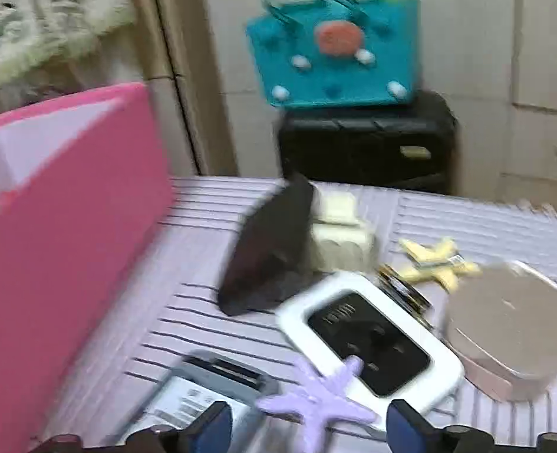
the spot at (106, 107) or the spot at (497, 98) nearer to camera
spot at (106, 107)
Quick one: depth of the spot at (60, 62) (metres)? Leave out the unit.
0.987
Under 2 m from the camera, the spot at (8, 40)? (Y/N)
Y
